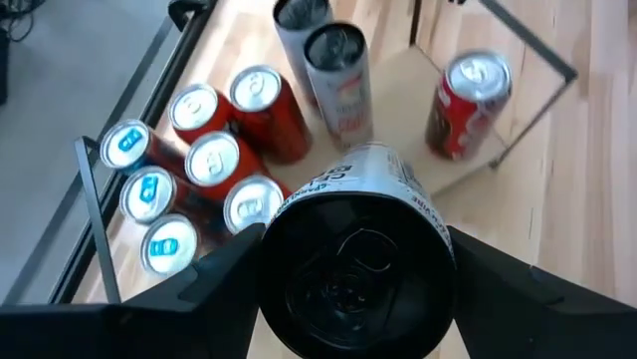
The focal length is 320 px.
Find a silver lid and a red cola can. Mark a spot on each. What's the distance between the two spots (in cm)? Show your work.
Silver lid: pixel (253, 202), depth ≈ 27.8 cm
Red cola can: pixel (472, 95), depth ≈ 27.7 cm
Difference in the image plane ≈ 21.0 cm
Depth difference = 27.8 - 27.7 = 0.1 cm
Distance = √(difference in the image plane² + depth difference²) = √(21.0² + 0.1²) = 21.0 cm
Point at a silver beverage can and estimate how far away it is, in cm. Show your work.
Pixel: (334, 50)
Edge pixels: (315, 90), (369, 79)
Size in pixels = √((369 - 315)² + (90 - 79)²) = 55 px
Physical size ≈ 5.2 cm
Depth = focal length · physical size / size in pixels = 320 · 5.2 / 55 = 30.3 cm
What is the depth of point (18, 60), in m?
1.994
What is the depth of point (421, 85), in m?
0.430
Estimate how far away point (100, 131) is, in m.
1.677
